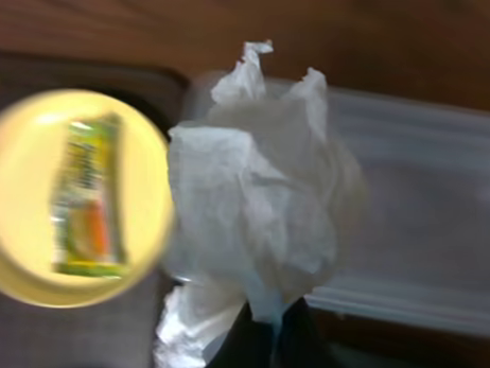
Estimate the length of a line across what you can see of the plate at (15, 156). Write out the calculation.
Real span ≈ 18.7 cm
Opposite edges: (63, 90), (63, 307)
Span in the image = 307 - 90 = 217 px
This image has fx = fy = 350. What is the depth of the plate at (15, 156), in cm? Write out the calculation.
Distance = focal length × real span / span in the image = 350 × 18.7 / 217 = 30.2 cm
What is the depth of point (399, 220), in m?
0.308
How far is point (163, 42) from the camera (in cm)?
33.2
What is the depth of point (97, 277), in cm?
29.8
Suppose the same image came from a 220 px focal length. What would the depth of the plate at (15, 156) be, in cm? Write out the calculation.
Distance = focal length × real span / span in the image = 220 × 18.7 / 217 = 19.0 cm
